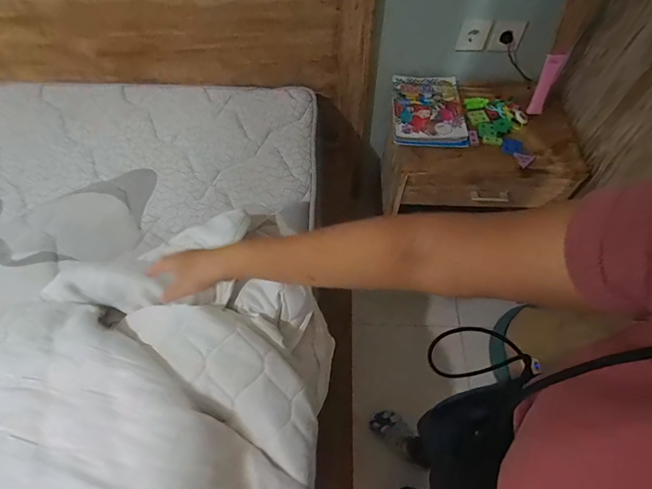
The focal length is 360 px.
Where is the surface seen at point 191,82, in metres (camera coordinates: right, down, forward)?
(-0.459, -0.552, 1.226)

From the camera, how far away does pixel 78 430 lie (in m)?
0.494

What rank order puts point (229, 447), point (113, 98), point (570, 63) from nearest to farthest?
point (229, 447)
point (570, 63)
point (113, 98)

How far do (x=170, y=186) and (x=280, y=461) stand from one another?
734 mm

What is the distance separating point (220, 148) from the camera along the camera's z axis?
3.441ft

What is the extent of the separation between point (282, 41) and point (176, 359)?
923mm

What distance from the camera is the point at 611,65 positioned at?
0.941m

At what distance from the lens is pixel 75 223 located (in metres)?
0.931

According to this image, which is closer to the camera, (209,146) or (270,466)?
(270,466)

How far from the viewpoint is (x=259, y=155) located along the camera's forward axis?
102.4 centimetres

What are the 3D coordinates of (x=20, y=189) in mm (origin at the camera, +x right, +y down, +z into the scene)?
(-826, -148, 974)

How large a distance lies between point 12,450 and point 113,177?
2.387ft

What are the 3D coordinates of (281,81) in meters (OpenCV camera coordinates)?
(-0.145, -0.533, 1.176)

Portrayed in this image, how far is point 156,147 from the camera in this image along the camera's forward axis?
3.423 feet

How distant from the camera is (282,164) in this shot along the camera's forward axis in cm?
100.0

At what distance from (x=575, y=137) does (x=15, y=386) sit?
4.454 feet

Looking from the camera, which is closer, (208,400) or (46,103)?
(208,400)

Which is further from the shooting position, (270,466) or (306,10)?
(306,10)

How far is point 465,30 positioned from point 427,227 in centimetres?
95.9

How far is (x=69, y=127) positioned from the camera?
1.088m

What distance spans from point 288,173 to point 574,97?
0.848 m

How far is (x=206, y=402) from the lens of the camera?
0.589m

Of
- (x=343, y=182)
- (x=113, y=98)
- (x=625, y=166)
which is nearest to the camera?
(x=625, y=166)
